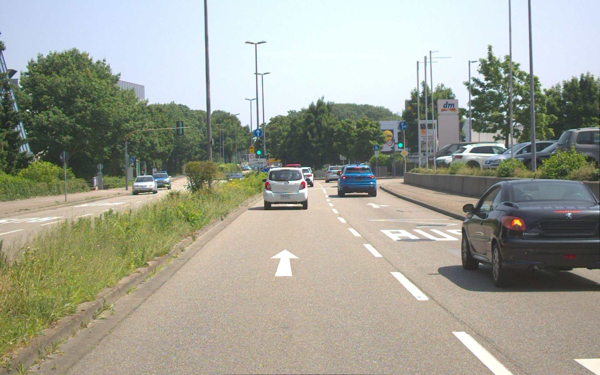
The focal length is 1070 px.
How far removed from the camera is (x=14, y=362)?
771 cm

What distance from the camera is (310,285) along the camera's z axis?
14.0 metres

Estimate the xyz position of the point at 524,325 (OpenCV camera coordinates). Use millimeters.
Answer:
(2216, 1378, 10479)

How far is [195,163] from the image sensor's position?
35.8 meters

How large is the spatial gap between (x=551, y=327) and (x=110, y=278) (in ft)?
16.1

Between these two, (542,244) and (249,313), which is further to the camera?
(542,244)

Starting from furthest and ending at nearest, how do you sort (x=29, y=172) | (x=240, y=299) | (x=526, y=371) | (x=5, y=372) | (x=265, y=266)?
(x=29, y=172), (x=265, y=266), (x=240, y=299), (x=526, y=371), (x=5, y=372)

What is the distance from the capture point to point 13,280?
35.6 feet

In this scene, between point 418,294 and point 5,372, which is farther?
point 418,294

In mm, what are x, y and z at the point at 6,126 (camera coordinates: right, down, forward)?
(-20908, -4106, 76670)

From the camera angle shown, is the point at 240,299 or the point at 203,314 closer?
the point at 203,314

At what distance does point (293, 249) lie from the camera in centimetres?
1994

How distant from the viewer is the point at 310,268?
16341 mm

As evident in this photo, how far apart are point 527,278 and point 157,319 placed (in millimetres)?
4677

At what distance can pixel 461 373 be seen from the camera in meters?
8.08

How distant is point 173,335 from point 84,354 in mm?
1121

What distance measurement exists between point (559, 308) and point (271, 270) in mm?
5396

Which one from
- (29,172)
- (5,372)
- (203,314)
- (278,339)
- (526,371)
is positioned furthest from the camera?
(29,172)

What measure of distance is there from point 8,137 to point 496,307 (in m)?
68.7

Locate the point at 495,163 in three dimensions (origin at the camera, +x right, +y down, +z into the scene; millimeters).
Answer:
(8890, -899, 48136)

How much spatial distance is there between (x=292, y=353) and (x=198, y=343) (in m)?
1.05

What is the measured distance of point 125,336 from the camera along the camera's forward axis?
9575 millimetres

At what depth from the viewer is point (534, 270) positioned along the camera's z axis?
12.7m
